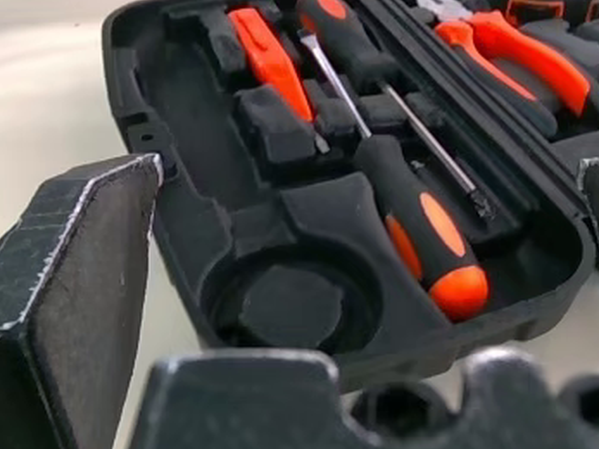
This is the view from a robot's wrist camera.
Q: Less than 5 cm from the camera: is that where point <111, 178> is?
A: no
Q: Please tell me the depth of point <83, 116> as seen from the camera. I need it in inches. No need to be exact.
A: approximately 13 in
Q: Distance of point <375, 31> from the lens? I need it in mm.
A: approximately 343 mm
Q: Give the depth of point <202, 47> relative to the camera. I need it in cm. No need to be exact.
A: approximately 35 cm
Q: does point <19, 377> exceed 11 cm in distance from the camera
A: no
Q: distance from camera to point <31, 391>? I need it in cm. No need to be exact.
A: approximately 6 cm
